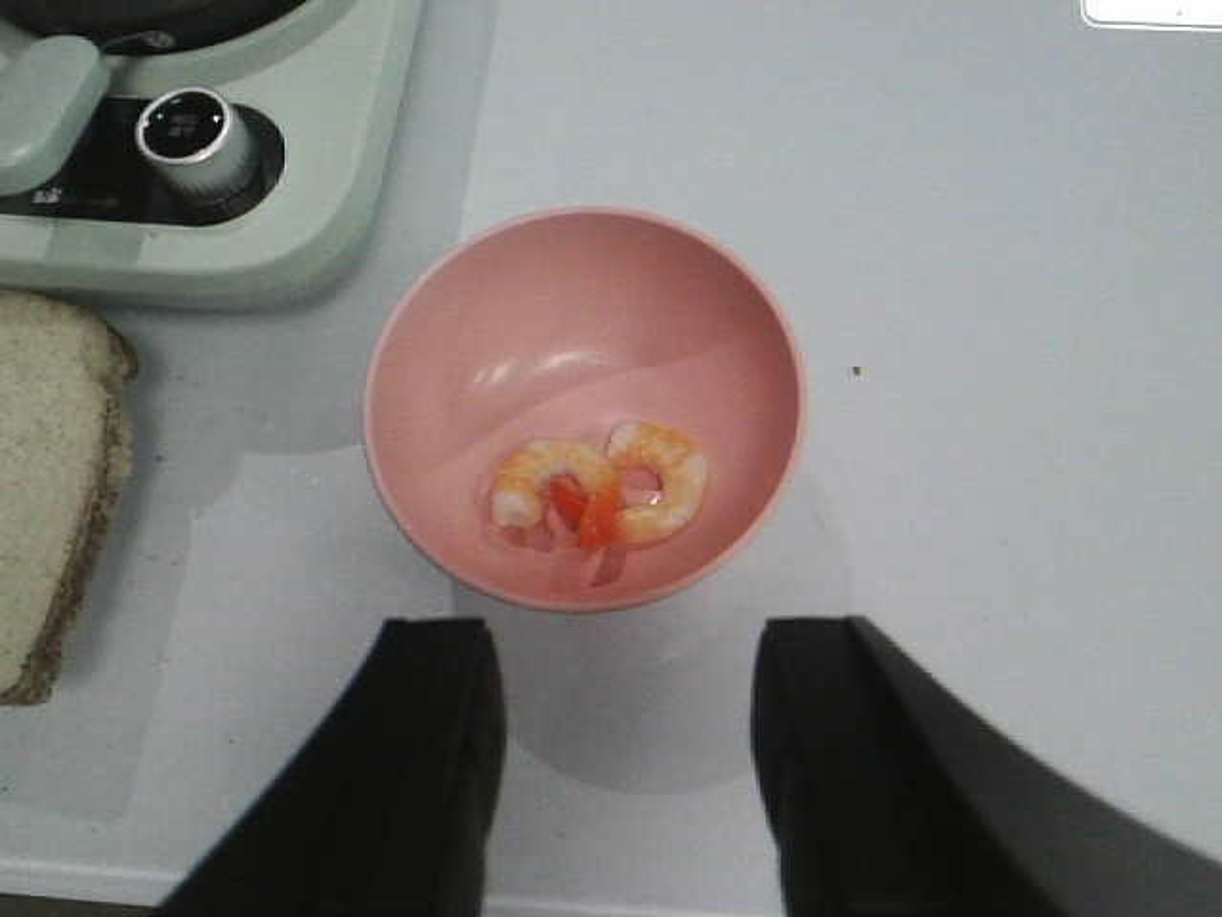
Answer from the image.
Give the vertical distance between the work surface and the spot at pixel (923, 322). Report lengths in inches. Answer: 0.0 in
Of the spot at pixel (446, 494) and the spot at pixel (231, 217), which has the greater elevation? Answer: the spot at pixel (231, 217)
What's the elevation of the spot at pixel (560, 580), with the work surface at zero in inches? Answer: 0.7 in
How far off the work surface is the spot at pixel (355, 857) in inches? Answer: 9.4 in
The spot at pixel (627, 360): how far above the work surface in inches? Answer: 0.6 in
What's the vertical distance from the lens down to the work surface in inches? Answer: 12.6 in
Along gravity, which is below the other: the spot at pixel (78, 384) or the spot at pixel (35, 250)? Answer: the spot at pixel (78, 384)
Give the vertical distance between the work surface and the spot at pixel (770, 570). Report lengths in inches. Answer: 0.0 in
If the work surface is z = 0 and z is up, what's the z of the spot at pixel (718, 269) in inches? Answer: 2.2 in
